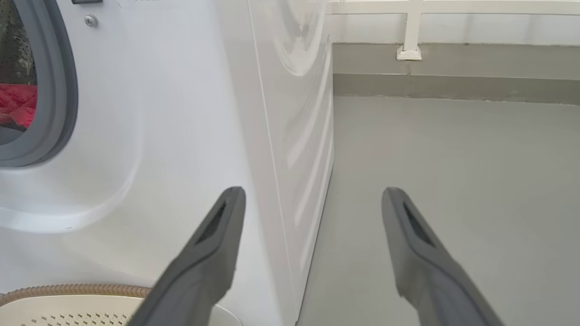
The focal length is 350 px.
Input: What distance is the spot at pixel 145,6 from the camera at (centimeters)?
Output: 18.5 centimeters
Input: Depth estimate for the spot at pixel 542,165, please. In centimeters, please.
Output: 69.0 centimeters
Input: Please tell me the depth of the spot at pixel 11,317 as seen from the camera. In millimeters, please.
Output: 423 millimeters
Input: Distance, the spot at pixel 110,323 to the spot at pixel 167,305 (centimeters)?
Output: 45.7 centimeters
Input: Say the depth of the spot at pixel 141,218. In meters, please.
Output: 0.320 meters
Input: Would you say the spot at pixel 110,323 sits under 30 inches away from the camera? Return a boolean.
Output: True
